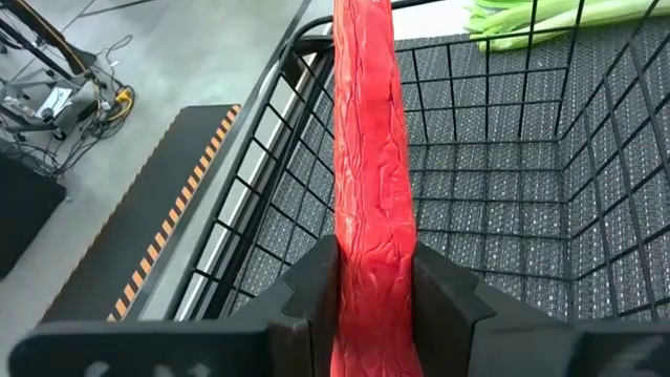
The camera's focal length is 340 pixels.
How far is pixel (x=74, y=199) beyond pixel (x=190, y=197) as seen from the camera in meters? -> With pixel (x=190, y=197) set to zero depth, pixel (x=74, y=199) sits at 0.37 meters.
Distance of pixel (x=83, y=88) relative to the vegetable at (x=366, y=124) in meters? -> A string stretched from the vegetable at (x=366, y=124) to pixel (x=83, y=88) would measure 3.30 meters.
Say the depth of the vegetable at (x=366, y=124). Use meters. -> The distance from the camera to the vegetable at (x=366, y=124) comes out to 0.10 meters.
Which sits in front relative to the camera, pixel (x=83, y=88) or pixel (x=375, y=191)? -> Looking at pixel (x=83, y=88) and pixel (x=375, y=191), the camera sits closer to pixel (x=375, y=191).
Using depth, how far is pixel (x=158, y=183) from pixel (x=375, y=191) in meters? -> The straight-line distance between pixel (x=158, y=183) and pixel (x=375, y=191) is 2.16 meters.
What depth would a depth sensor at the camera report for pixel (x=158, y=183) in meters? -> Pixel (x=158, y=183) has a depth from the camera of 1.99 meters.
